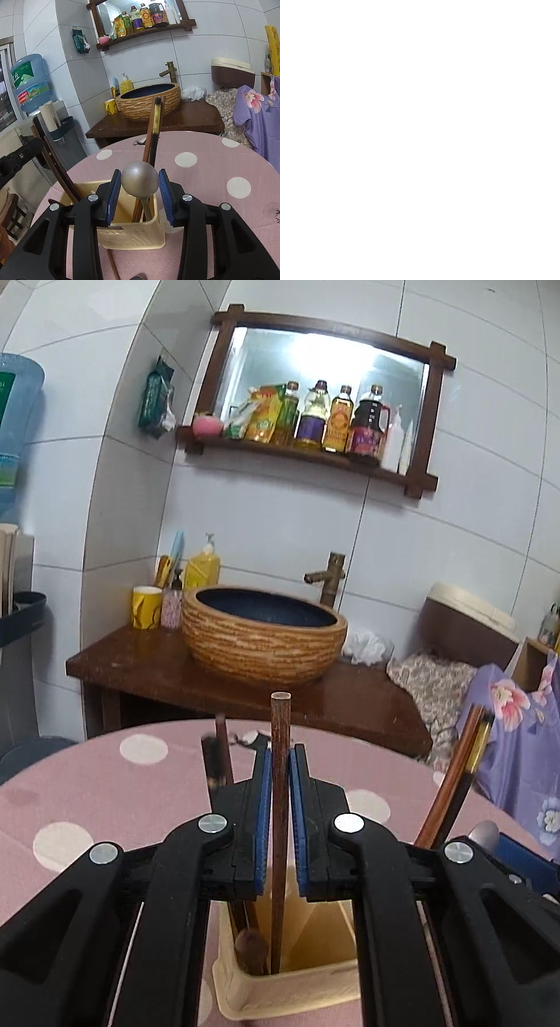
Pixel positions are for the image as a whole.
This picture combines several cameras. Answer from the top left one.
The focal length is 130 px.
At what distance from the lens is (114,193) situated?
87 millimetres

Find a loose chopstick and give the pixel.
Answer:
(114,265)

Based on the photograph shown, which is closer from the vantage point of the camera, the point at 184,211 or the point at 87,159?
the point at 184,211

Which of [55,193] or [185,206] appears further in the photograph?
[55,193]

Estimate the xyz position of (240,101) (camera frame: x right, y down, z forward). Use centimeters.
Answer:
(44.3, -16.7, 44.0)

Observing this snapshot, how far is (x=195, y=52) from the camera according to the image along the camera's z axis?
0.71 m

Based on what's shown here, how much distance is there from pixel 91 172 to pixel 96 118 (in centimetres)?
55.0

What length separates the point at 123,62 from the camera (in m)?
0.91

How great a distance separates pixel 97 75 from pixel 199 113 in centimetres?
78.0

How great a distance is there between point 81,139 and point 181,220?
0.99 meters

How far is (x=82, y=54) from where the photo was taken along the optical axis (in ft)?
2.37

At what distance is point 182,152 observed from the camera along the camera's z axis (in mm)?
422

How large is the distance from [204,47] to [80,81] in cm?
88.2

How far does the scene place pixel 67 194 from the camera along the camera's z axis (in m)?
0.17

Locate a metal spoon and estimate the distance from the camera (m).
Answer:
(140, 182), 0.112 m

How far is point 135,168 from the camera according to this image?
11.7 cm

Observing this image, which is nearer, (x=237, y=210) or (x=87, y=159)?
(x=237, y=210)

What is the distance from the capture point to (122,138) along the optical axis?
0.76m

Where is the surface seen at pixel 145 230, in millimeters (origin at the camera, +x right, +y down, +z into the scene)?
(6, 102, 125)

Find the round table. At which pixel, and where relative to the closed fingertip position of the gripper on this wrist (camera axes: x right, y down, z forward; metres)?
(215, 176), offset (0.197, 0.062, 0.170)
